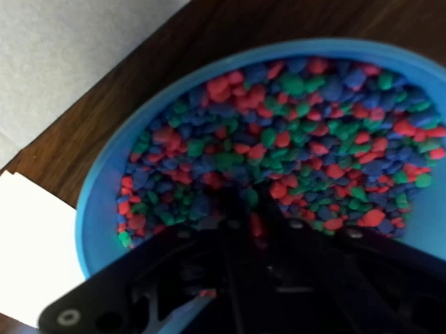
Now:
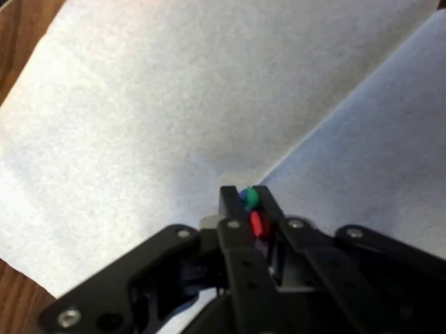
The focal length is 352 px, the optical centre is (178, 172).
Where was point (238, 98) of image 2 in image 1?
out of view
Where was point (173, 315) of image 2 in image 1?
moved
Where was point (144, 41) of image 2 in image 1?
out of view
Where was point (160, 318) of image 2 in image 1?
on the gripper
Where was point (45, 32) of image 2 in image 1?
out of view
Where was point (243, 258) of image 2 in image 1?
on the gripper
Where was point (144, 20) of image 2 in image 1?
out of view
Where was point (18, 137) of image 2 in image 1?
out of view
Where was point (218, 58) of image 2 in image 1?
out of view
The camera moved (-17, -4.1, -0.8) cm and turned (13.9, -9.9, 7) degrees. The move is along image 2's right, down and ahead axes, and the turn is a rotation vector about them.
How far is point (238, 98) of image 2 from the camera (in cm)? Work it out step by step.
Match in image 1: out of view, so can't triangulate
Depth ≈ 16.7 cm
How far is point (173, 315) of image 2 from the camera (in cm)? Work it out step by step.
Match in image 1: it moved, so can't triangulate
Depth ≈ 11.5 cm
